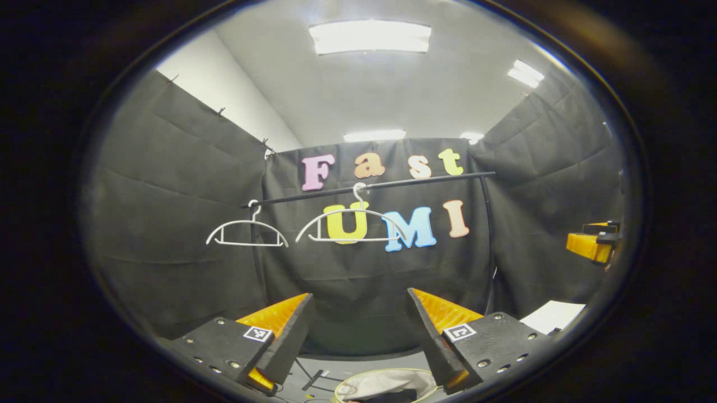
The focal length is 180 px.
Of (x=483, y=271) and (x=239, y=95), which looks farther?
(x=239, y=95)

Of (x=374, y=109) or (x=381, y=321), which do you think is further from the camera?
(x=374, y=109)

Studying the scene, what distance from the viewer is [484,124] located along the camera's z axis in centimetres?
222.1

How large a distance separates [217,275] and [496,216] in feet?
6.137

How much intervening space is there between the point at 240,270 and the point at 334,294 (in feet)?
2.180

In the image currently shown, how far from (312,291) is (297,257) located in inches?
11.79

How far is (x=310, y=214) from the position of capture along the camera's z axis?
4.371ft

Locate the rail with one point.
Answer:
(369, 186)

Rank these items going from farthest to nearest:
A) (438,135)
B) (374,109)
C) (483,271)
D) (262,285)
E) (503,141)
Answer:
(438,135) > (374,109) > (503,141) > (483,271) > (262,285)

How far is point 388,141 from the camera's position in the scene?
1.506m

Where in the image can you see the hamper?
(386, 384)

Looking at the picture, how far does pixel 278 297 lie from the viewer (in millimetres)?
1035

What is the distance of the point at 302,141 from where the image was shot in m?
3.216

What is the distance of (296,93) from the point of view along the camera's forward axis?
1965mm

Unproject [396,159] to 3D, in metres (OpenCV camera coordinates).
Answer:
(0.320, -0.412, 1.420)

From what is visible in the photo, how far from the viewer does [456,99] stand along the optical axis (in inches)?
75.53

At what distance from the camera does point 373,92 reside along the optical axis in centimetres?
209.7

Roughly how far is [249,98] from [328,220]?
1951mm

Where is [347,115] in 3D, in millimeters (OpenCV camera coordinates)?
(-175, -1634, 2603)
